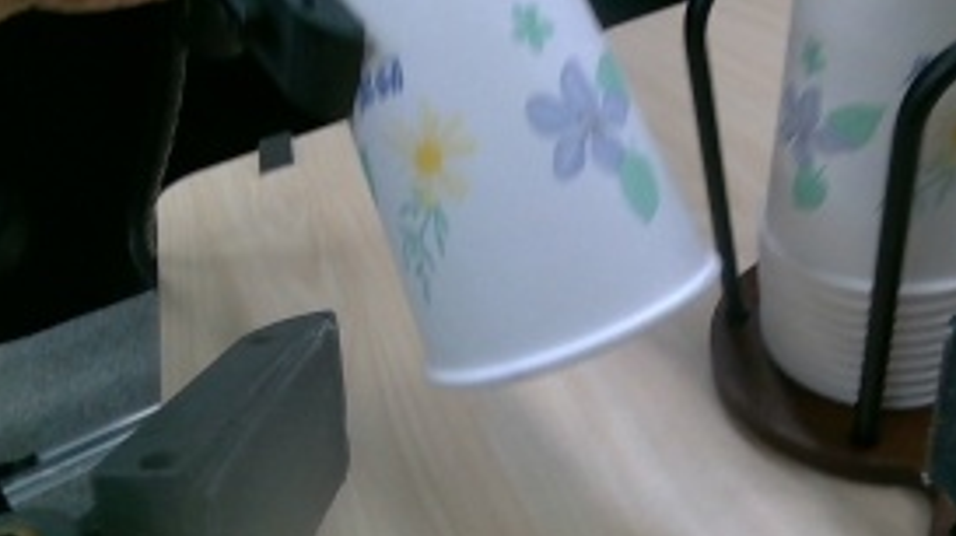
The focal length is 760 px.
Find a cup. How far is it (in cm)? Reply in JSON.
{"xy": [548, 243], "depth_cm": 14.2}
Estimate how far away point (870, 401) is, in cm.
20.3
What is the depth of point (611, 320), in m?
0.144
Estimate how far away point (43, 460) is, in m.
1.239
